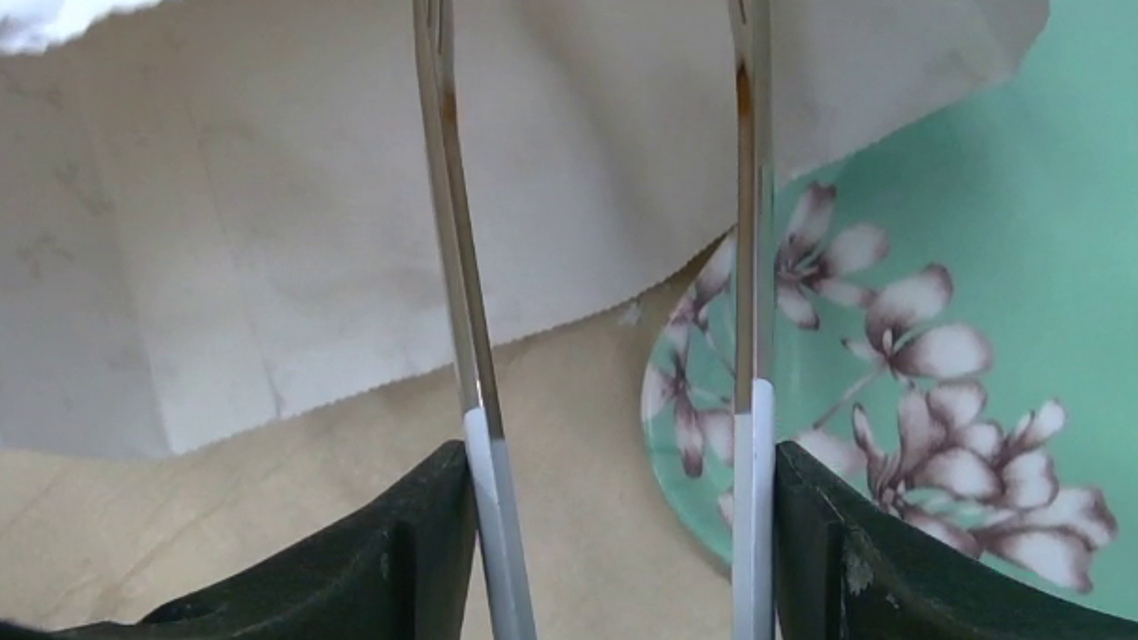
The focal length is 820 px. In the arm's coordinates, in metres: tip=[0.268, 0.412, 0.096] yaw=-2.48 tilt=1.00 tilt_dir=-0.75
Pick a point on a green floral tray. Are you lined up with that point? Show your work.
Green floral tray: pixel (1045, 380)
Where the gripper would land, going straight down: (687, 454)
Offset right in the image ≈ 0.091 m
Offset up in the image ≈ 0.019 m
Image right, in the arm's axes = (cos(yaw), sin(yaw)) = (cos(-2.48), sin(-2.48)) = (-0.789, -0.614)
Image up, in the arm's axes = (-sin(yaw), cos(yaw)) = (0.614, -0.789)
Move = offset right × image right + offset up × image up = 0.091 × (-0.789, -0.614) + 0.019 × (0.614, -0.789) = (-0.060, -0.071) m
Target = tip + move = (0.268, 0.412) + (-0.060, -0.071) = (0.208, 0.341) m
Length of the move = √((-0.060)² + (-0.071)²) = 0.093 m
Lined up (within 0.02 m)? 0.093 ≥ 0.02, so no
